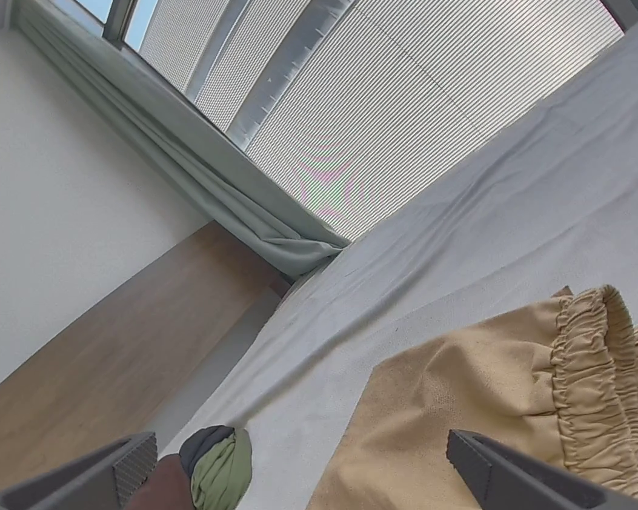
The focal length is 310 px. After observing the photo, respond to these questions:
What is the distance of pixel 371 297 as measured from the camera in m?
0.568

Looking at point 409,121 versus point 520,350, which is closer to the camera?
point 520,350

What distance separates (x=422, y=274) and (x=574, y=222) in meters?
0.235

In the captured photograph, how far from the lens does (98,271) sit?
0.966 m

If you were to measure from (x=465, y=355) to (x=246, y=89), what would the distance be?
1.244 metres

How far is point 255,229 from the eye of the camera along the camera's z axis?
1249mm

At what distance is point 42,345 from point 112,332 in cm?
23.0

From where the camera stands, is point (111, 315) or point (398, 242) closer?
point (398, 242)

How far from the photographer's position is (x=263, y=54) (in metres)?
1.055

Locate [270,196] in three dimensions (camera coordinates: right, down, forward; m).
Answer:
(-0.189, -0.231, 1.220)

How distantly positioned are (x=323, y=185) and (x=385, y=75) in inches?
17.71

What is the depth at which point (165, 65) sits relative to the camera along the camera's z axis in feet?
4.006

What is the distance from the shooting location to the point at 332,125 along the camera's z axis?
42.59 inches

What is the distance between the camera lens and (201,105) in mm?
1231

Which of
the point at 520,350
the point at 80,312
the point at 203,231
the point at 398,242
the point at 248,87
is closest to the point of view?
the point at 520,350

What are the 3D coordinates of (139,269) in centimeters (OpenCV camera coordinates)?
(-67.2, 4.8, 106.5)

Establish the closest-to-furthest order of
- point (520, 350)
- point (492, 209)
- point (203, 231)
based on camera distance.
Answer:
point (520, 350)
point (492, 209)
point (203, 231)

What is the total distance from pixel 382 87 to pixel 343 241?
573mm

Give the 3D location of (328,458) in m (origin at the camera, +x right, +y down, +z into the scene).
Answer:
(0.012, 0.205, 0.279)

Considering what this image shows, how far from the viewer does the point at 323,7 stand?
90.9cm

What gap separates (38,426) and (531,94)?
5.624 ft

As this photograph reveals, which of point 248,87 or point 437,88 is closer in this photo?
point 437,88

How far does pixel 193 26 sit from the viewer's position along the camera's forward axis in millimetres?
1094
